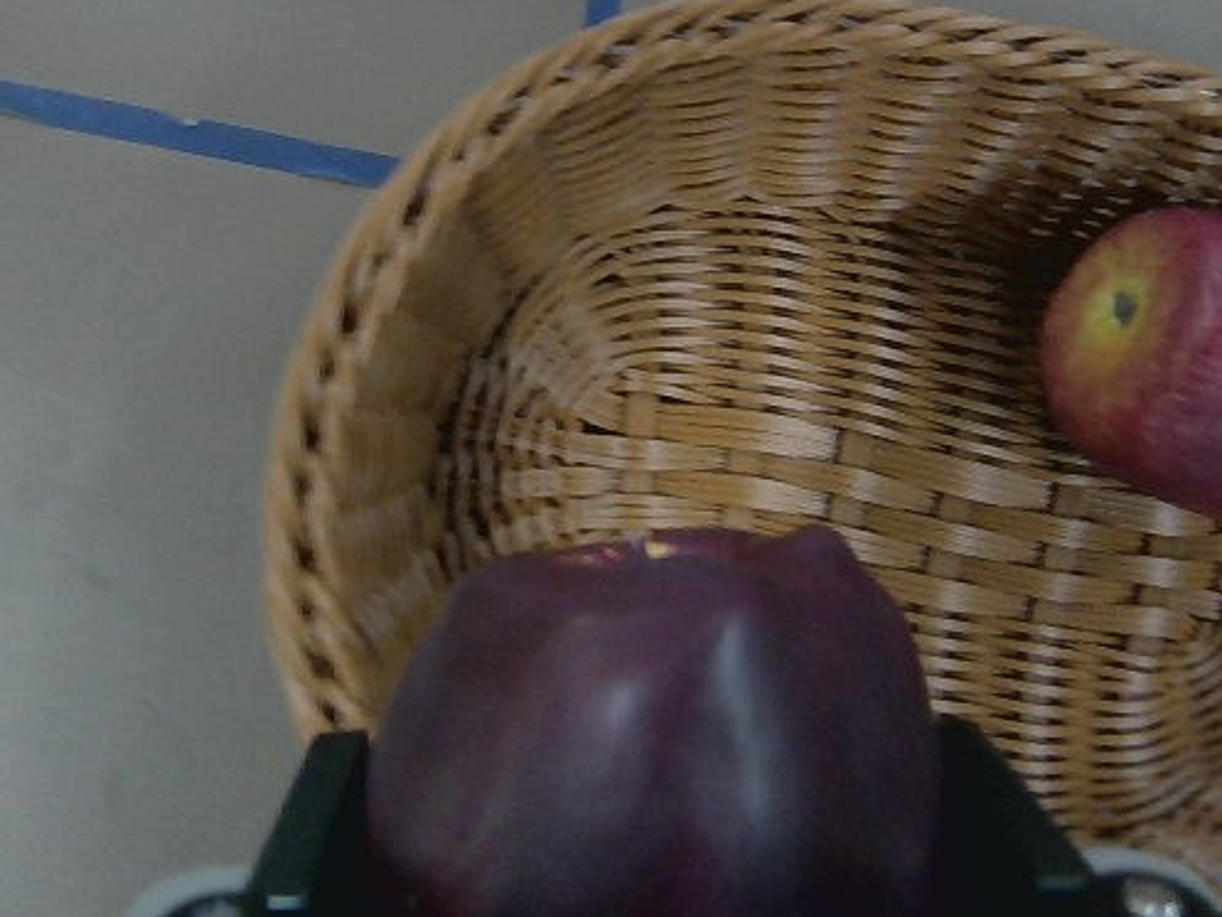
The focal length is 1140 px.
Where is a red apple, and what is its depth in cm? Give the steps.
Pixel: (1193, 323)
Opposite edges: (1188, 210), (1188, 507)
Size in pixels = 507 − 210 = 297 px
True size ≈ 7.3 cm
Depth = focal length × true size ÷ size in pixels = 1140 × 7.3 ÷ 297 = 28.0 cm
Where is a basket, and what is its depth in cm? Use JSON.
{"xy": [724, 264], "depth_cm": 31.9}
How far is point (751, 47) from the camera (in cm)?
26.6
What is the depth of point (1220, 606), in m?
0.336
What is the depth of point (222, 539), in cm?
31.2
